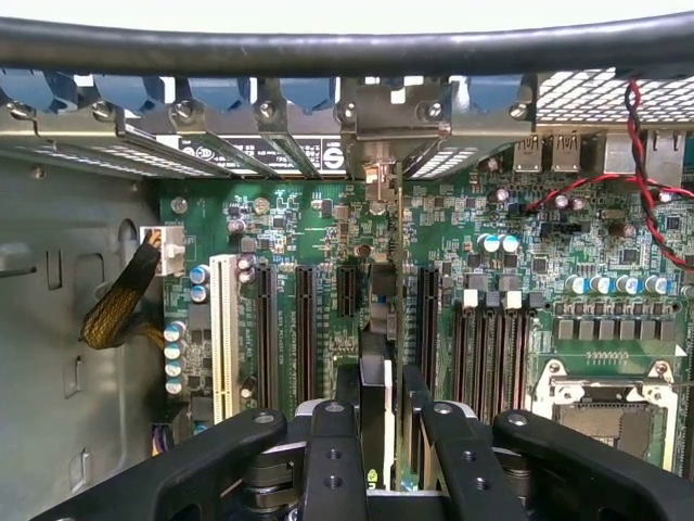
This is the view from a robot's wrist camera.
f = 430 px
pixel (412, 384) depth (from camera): 13.2 cm
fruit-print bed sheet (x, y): not in the image
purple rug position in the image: purple rug not found
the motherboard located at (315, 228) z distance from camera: 21.8 cm
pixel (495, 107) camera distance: 9.7 cm
